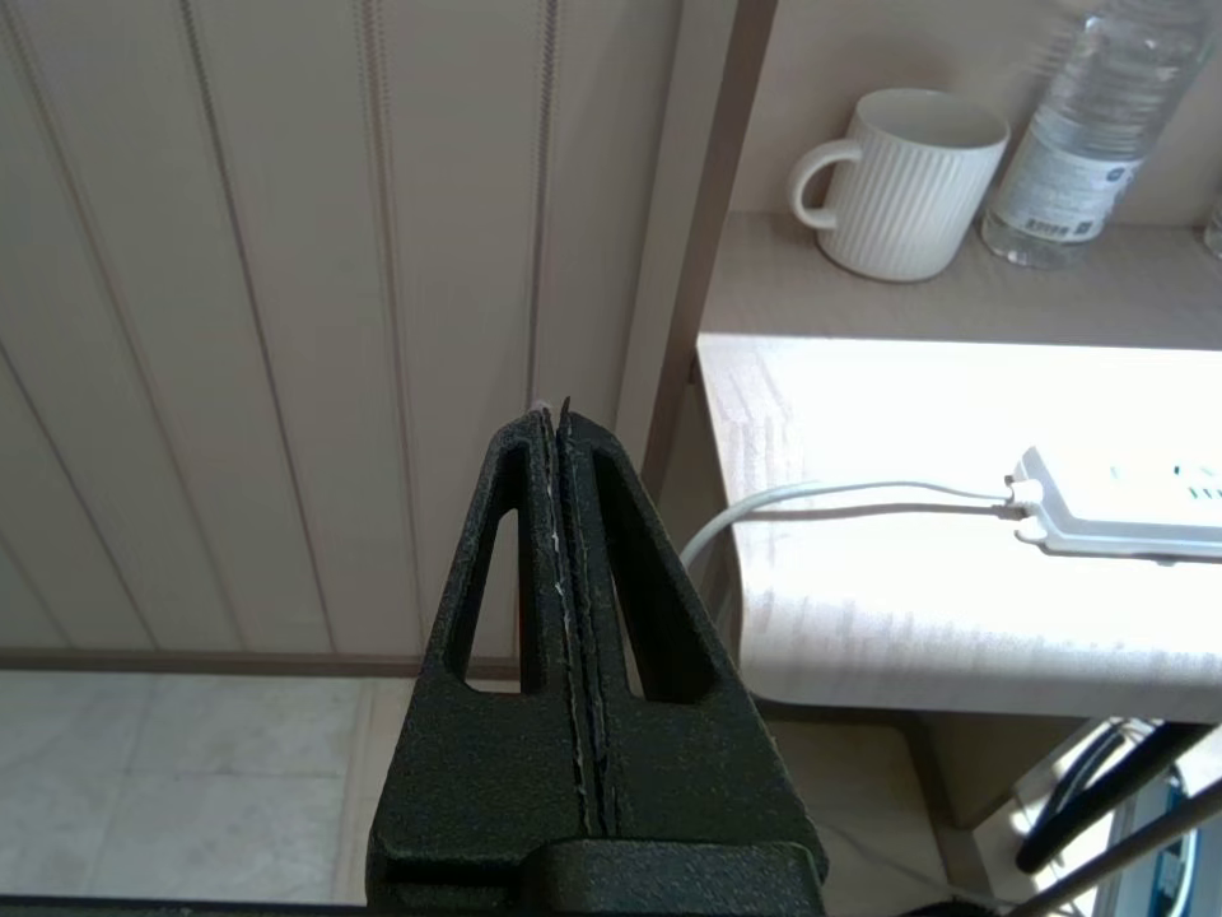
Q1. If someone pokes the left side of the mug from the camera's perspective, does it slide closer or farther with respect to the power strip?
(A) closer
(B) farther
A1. (A) closer

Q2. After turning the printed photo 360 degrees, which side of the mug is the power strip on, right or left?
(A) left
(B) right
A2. (B) right

